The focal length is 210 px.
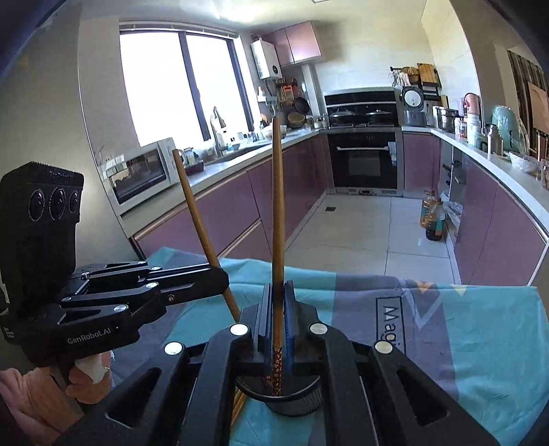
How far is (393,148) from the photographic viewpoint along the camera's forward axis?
1.72 metres

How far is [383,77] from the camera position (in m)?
1.67

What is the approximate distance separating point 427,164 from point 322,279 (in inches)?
82.62

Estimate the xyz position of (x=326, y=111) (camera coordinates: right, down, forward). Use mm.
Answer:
(623, -1534, 2177)

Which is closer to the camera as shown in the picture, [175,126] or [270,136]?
[175,126]

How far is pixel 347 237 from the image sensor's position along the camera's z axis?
1636 mm

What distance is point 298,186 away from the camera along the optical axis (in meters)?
1.74

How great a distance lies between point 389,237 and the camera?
4.923 feet

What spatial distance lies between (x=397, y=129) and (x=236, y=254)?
1.86m

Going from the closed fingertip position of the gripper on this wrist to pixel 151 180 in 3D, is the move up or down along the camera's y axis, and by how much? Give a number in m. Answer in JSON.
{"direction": "up", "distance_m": 0.301}

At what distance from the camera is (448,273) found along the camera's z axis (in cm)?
102.2

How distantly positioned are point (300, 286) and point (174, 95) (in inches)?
68.12

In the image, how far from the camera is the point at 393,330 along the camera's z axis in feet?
0.71

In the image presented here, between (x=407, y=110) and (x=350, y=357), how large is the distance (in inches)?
95.19

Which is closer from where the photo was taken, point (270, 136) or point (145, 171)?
point (145, 171)

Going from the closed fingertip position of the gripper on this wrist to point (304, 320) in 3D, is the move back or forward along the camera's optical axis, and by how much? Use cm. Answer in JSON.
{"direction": "back", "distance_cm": 4.6}

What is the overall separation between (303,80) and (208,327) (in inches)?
112.47

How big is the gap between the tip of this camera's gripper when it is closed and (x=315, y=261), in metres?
1.39

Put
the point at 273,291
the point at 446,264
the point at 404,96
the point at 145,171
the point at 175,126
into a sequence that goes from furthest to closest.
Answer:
1. the point at 404,96
2. the point at 175,126
3. the point at 446,264
4. the point at 145,171
5. the point at 273,291

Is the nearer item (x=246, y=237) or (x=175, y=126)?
(x=246, y=237)

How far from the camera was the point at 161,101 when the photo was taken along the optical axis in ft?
3.83

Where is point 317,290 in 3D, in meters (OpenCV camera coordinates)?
(0.064, 0.079, 0.306)

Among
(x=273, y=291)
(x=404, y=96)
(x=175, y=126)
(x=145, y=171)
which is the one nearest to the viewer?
(x=273, y=291)

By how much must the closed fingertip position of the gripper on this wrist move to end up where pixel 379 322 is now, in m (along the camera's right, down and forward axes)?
(0.134, 0.073, 0.106)

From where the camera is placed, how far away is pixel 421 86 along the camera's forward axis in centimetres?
144.8

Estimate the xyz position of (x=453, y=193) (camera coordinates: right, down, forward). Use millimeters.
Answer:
(1294, -323, 1098)

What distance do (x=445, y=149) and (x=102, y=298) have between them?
1981mm
